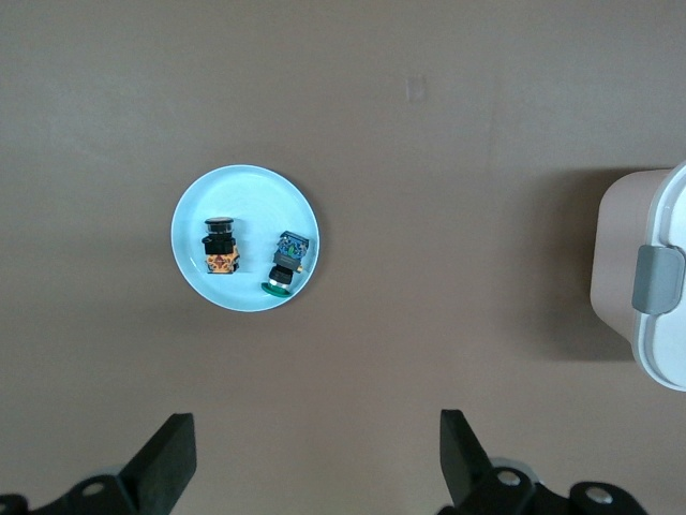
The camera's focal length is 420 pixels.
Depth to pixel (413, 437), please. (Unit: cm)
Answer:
About 58.9 cm
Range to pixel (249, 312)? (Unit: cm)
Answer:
About 55.3 cm
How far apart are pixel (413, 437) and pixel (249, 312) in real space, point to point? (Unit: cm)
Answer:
About 29.1 cm
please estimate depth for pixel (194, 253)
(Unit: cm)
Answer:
About 53.4 cm
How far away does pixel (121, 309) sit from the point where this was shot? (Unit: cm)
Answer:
About 55.4 cm
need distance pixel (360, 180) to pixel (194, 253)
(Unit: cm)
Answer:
About 23.2 cm
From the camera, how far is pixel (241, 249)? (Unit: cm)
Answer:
About 53.4 cm
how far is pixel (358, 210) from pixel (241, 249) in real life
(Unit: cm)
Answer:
About 15.8 cm
